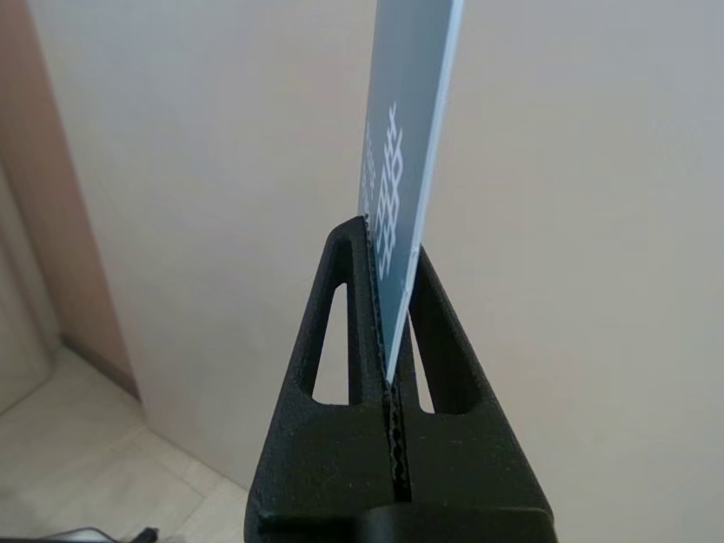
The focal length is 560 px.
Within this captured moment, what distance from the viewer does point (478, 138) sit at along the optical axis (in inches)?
14.34

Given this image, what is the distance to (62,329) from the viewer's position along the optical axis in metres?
1.02

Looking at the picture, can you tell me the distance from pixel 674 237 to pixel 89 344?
3.280 ft

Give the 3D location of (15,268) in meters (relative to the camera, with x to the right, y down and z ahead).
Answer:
(-0.576, -0.006, 0.876)

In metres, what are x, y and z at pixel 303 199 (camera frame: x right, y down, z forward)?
(-0.051, -0.062, 0.478)

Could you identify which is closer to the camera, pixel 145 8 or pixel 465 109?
pixel 465 109

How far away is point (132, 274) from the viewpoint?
28.31 inches

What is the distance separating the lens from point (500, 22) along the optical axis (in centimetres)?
31.6

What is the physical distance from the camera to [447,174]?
39.2 centimetres

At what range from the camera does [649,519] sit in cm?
48.0

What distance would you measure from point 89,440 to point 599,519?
79.2 cm

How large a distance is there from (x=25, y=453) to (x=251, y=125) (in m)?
0.77

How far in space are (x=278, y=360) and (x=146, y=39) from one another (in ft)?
1.20

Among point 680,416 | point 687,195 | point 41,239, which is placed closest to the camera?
point 687,195

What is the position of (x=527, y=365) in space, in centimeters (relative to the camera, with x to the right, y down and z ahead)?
(13.0, 7.5, 45.6)

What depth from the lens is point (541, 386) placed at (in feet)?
1.51

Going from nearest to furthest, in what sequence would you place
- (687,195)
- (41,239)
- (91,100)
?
(687,195)
(91,100)
(41,239)

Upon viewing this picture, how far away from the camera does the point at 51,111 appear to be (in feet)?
2.12

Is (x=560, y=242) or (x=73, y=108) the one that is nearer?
(x=560, y=242)

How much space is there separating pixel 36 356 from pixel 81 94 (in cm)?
60.5

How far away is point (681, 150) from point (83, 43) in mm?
504

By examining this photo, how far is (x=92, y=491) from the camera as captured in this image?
2.803ft

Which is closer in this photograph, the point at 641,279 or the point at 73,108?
the point at 641,279
